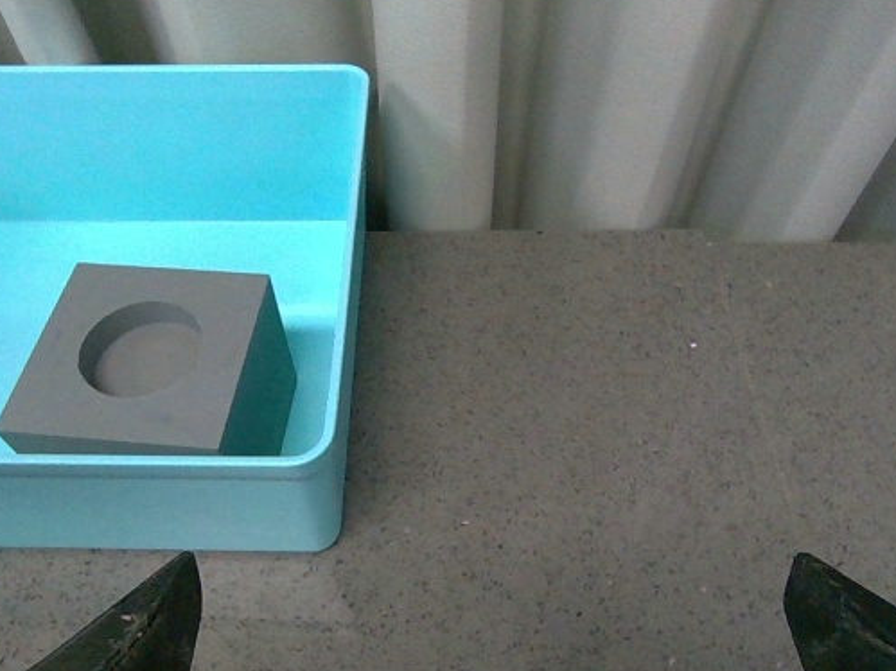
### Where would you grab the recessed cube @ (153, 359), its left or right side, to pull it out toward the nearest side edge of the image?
left

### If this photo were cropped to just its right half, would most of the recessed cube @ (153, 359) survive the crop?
no

